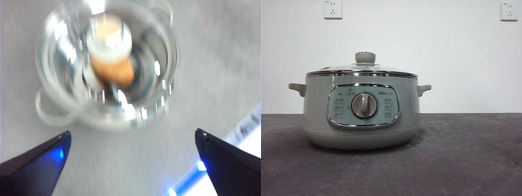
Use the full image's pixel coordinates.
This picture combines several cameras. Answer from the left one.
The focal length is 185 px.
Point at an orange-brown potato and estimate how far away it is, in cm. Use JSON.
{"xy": [114, 71], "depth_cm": 35.3}
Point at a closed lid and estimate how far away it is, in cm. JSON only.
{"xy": [153, 61], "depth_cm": 41.5}
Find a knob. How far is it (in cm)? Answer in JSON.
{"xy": [109, 37], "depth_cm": 26.1}
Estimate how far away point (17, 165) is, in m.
0.07
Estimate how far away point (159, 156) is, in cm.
9.1
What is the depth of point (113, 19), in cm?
26.8
